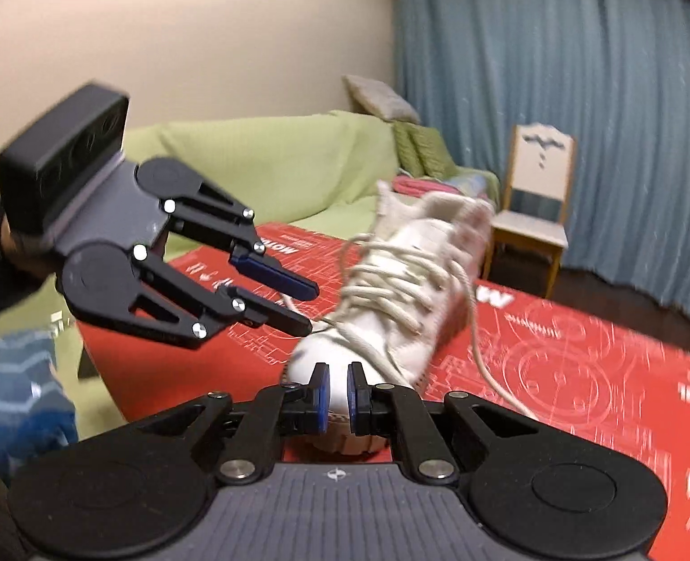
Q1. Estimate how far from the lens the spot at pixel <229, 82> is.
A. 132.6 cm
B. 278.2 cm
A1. A

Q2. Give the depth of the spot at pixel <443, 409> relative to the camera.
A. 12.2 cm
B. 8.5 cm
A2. B

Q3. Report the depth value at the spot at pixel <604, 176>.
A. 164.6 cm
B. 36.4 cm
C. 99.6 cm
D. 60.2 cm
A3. A

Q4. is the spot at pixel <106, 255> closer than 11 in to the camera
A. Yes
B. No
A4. A

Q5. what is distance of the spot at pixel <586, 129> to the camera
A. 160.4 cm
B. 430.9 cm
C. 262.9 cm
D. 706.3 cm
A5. A

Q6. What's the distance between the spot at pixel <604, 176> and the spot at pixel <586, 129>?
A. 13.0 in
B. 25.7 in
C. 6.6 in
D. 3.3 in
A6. A

